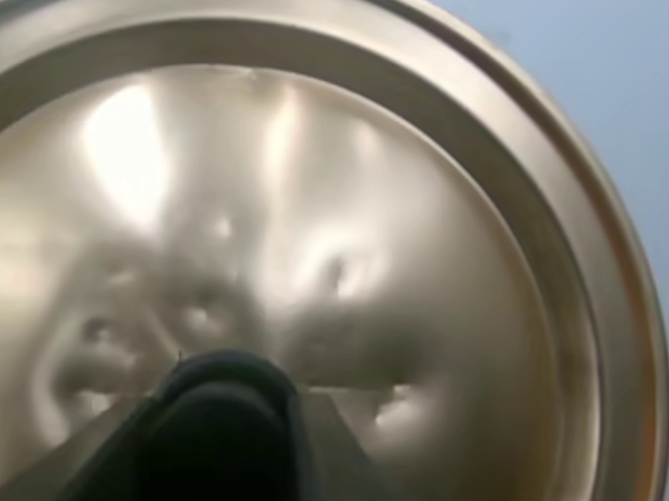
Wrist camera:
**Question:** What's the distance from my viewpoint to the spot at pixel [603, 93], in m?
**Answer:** 0.406

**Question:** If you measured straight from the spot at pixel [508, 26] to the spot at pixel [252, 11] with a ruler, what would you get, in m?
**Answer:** 0.267

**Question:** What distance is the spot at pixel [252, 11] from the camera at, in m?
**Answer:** 0.159

